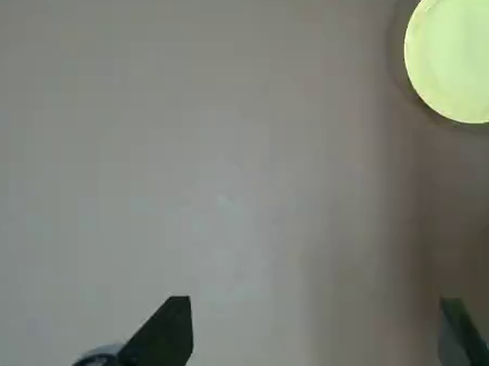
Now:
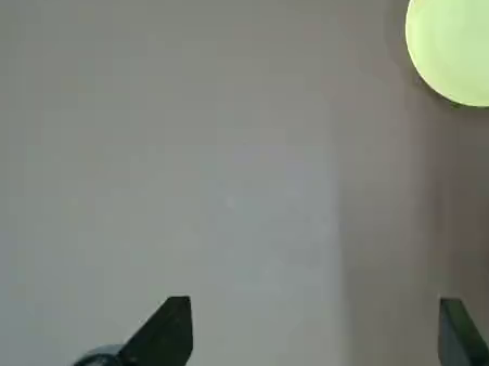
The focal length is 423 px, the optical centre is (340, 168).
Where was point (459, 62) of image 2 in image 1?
[451, 80]
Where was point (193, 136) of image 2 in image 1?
[188, 133]
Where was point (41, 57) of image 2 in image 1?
[35, 42]
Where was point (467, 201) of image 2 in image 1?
[450, 212]
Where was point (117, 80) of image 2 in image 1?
[114, 72]
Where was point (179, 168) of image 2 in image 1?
[172, 163]
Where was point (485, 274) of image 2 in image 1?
[462, 281]
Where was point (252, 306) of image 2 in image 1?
[235, 305]
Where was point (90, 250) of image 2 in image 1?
[71, 242]
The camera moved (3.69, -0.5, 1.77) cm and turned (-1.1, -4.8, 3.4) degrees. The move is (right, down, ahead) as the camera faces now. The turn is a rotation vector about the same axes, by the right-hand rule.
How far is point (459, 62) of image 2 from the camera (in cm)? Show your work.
In image 1: (451, 80)
Lens distortion: small
With the camera's turn undone = (451, 80) rotated by (1.1, 4.8, -3.4) degrees = (484, 61)
Disparity in x = 484 - 459 = 25 px
Pixels from centre = 484 - 340 = 144 px
Depth = (focal length × move right - pixels from centre × move ahead) / disparity = (423 × 3.69 - 144 × 1.77) / 25 = (1560.87 - 254.88) / 25 = 1305.99 / 25 = 52.2 cm
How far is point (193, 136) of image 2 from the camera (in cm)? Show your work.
In image 1: (188, 133)
Lens distortion: small
With the camera's turn undone = (188, 133) rotated by (1.1, 4.8, -3.4) degrees = (225, 134)
Disparity in x = 225 - 193 = 32 px
Pixels from centre = 225 - 340 = -115 px
Depth = (focal length × move right - pixels from centre × move ahead) / disparity = (423 × 3.69 - (-115) × 1.77) / 32 = (1560.87 - (-203.55)) / 32 = 1764.42 / 32 = 55.1 cm
